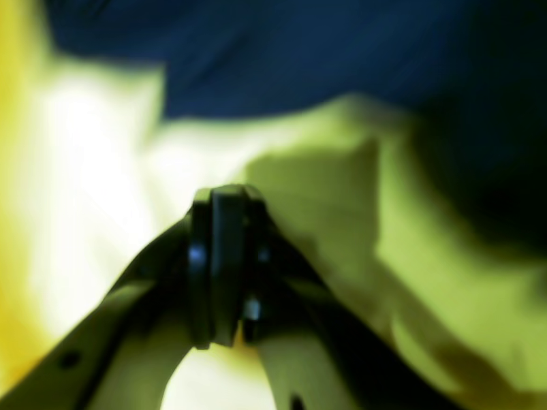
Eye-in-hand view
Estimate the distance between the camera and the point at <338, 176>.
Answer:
It's roughly 11.1 cm from the lens.
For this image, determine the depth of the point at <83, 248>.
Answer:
Estimated at 11.9 cm.
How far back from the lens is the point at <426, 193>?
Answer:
Roughly 11.0 cm.
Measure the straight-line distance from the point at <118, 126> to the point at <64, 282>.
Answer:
Approximately 5.9 cm.
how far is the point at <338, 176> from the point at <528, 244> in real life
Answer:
5.4 cm or so.
